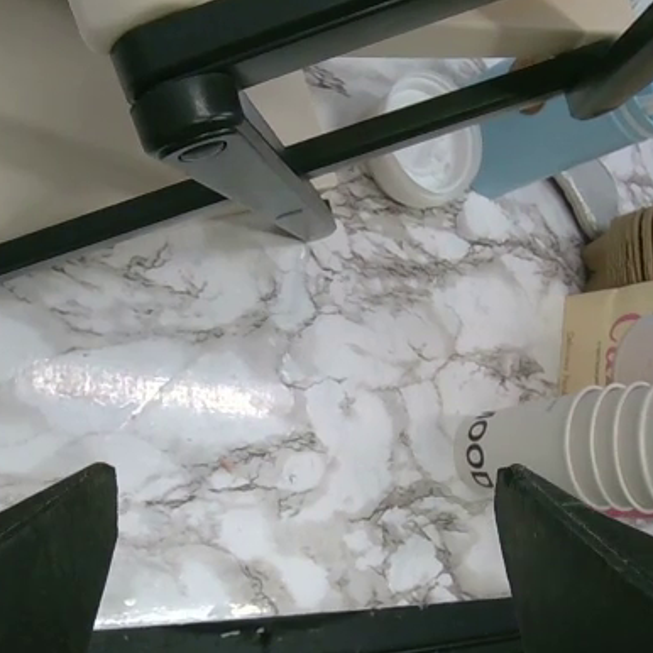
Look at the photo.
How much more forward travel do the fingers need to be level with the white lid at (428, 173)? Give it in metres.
0.372 metres.

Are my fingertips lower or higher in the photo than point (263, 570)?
Higher.

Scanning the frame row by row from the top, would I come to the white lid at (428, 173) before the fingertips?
Yes.

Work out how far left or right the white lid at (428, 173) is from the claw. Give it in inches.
3.1 inches right.

